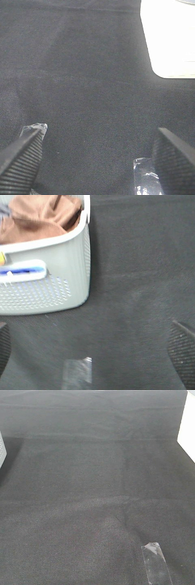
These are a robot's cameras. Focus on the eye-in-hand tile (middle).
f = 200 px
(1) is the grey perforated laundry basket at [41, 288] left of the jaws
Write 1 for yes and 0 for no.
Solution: 1
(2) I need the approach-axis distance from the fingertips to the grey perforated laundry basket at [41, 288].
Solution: ~231mm
